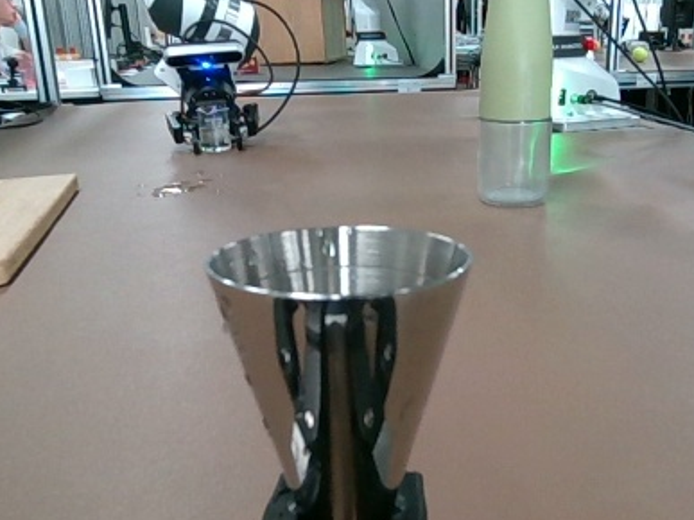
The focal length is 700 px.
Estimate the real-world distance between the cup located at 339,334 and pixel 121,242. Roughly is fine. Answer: Roughly 53 cm in a straight line.
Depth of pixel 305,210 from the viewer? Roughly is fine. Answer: 69 cm.
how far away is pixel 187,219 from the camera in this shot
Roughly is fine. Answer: Approximately 67 cm.
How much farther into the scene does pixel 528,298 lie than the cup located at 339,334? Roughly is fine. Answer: Looks like 34 cm.
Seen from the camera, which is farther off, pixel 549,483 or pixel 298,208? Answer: Pixel 298,208 is further.
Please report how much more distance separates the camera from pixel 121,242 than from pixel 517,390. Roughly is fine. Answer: by 27 cm
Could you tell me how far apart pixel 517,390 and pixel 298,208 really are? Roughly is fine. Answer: About 40 cm apart.
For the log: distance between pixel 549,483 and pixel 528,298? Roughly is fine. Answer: ~20 cm
